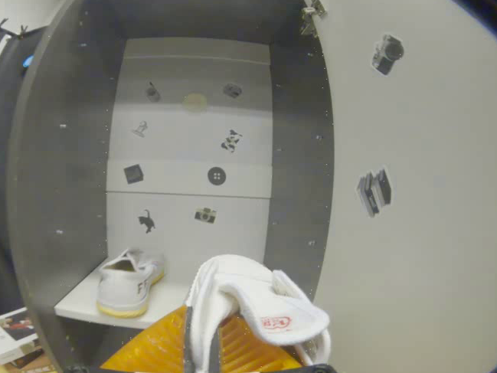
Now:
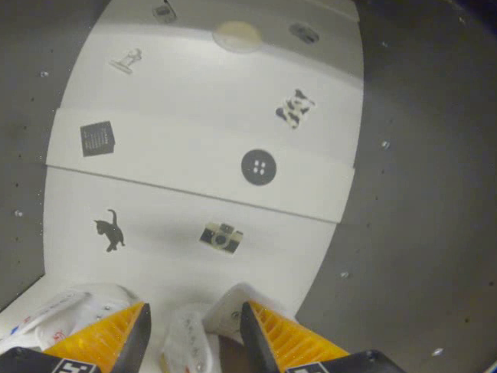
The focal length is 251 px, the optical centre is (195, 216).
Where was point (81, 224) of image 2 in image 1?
[131, 219]
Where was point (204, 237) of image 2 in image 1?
[196, 216]
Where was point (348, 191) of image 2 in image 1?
[271, 179]
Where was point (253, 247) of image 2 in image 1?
[223, 217]
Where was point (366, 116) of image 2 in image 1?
[274, 134]
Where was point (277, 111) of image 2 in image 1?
[221, 145]
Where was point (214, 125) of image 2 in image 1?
[191, 158]
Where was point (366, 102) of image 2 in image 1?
[274, 125]
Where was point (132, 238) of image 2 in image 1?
[158, 223]
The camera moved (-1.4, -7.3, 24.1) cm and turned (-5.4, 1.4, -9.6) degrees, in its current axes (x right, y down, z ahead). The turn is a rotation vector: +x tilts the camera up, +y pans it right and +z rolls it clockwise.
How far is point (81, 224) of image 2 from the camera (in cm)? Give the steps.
In image 1: (131, 219)
Lens distortion: too large to triangulate
Estimated depth ≈ 26.1 cm
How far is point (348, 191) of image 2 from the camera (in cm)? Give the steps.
In image 1: (271, 179)
Lens distortion: too large to triangulate
Estimated depth ≈ 24.5 cm
